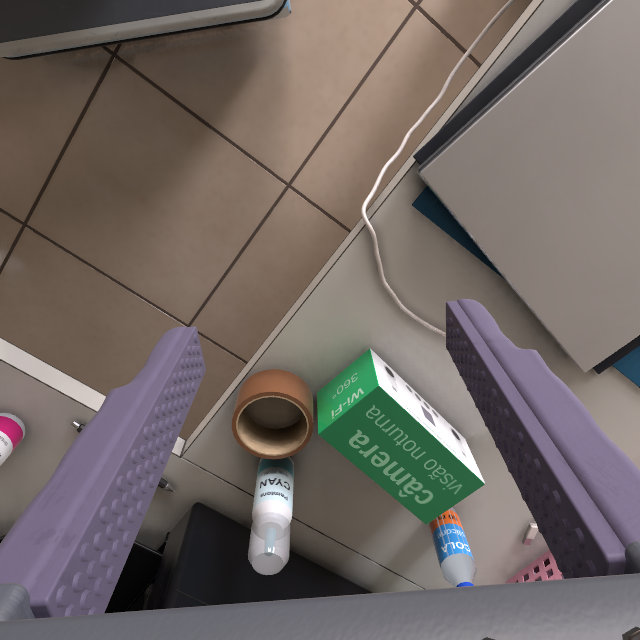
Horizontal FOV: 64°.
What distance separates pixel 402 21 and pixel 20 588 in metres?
1.192

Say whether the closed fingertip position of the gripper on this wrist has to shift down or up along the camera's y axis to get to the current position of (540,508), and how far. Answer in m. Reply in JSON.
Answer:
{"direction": "down", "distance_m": 0.029}

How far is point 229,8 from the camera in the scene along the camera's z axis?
2.764 feet

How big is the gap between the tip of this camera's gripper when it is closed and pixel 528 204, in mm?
329

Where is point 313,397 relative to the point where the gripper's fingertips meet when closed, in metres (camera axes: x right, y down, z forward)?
(-0.008, 0.076, 0.365)

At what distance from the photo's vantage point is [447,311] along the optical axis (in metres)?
0.161

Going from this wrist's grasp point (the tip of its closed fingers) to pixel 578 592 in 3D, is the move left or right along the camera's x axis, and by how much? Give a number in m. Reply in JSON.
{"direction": "right", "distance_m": 0.028}

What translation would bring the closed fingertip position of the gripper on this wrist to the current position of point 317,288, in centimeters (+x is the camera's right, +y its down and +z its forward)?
(-0.3, -3.6, 31.5)

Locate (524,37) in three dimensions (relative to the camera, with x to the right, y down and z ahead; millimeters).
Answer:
(162, -223, 400)

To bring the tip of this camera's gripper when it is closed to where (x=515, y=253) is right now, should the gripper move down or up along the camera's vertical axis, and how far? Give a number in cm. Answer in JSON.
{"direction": "up", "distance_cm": 6.4}

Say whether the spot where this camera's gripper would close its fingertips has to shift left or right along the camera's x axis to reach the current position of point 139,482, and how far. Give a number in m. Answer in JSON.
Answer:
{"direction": "left", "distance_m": 0.040}

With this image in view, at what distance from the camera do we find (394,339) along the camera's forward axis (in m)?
0.507

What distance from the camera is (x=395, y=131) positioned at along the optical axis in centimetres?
113.3

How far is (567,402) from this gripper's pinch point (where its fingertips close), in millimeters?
82

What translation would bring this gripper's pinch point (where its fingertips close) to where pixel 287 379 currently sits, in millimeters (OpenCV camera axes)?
(-33, 54, 337)

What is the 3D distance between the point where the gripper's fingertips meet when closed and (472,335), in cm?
5.0

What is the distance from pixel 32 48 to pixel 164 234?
45.4 cm

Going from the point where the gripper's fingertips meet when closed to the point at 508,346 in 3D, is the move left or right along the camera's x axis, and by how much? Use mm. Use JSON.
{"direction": "right", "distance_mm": 47}

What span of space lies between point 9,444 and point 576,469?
0.563 m

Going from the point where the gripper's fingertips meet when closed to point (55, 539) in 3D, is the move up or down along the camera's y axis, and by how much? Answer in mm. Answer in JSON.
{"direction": "down", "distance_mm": 31}
